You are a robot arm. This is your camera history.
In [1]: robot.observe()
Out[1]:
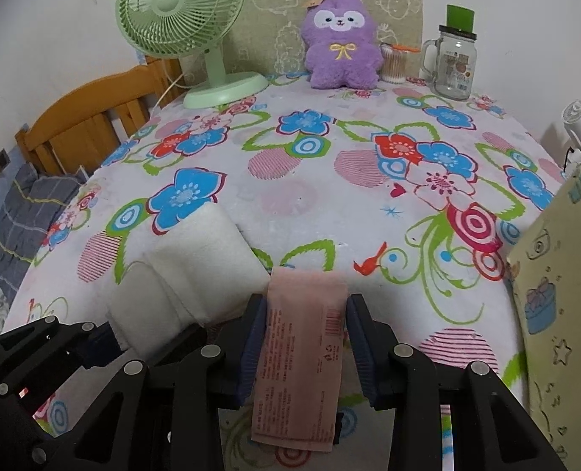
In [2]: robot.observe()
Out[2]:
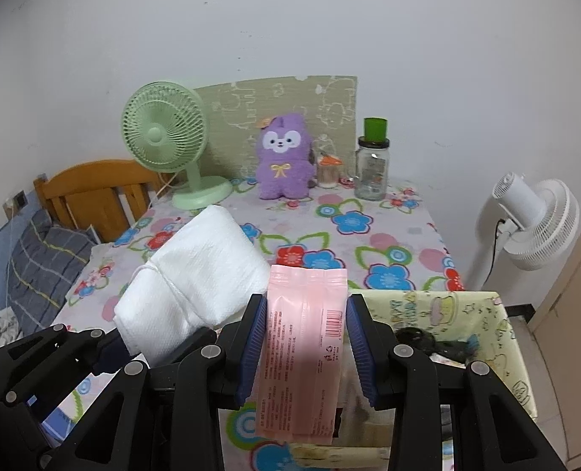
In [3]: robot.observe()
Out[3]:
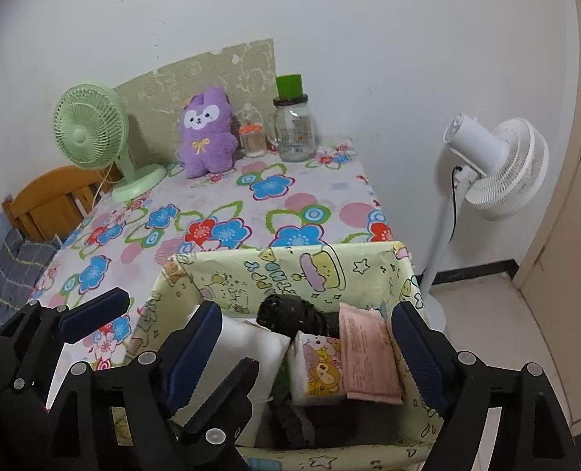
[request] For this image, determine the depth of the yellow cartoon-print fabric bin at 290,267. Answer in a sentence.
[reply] The camera's distance to the yellow cartoon-print fabric bin at 290,267 comes out to 20.1 centimeters.
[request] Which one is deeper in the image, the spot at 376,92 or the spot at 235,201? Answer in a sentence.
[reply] Of the two, the spot at 235,201 and the spot at 376,92, the farther is the spot at 376,92.
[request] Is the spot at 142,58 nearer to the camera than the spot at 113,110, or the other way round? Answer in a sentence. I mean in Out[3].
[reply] The spot at 113,110 and the spot at 142,58 differ in depth, and the closer of them is the spot at 113,110.
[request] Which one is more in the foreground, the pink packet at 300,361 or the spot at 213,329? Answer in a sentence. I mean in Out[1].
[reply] Looking at the pink packet at 300,361 and the spot at 213,329, what sits nearer the lens is the pink packet at 300,361.
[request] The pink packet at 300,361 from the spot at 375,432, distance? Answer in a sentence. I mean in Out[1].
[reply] distance from the pink packet at 300,361 to the spot at 375,432 is roughly 5.5 centimeters
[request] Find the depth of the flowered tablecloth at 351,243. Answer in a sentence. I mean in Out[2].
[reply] Measured from the camera, the flowered tablecloth at 351,243 is 45.7 centimeters away.
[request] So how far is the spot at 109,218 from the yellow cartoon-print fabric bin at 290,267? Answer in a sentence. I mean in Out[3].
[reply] The estimated distance from the yellow cartoon-print fabric bin at 290,267 to the spot at 109,218 is 53.2 centimeters.
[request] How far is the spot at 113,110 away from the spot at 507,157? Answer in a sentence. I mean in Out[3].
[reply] The vector from the spot at 113,110 to the spot at 507,157 has a length of 86.9 centimeters.
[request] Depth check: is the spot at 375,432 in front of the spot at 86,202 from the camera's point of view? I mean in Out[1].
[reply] Yes.
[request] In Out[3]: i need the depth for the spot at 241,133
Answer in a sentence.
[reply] Seen from the camera, the spot at 241,133 lies at a depth of 54.3 centimeters.
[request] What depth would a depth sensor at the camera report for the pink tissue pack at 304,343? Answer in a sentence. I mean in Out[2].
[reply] Seen from the camera, the pink tissue pack at 304,343 lies at a depth of 11.2 centimeters.
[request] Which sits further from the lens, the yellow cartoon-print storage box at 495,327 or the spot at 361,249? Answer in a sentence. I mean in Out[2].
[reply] Of the spot at 361,249 and the yellow cartoon-print storage box at 495,327, the camera is farther from the spot at 361,249.
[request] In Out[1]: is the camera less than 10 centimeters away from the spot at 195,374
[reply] Yes.
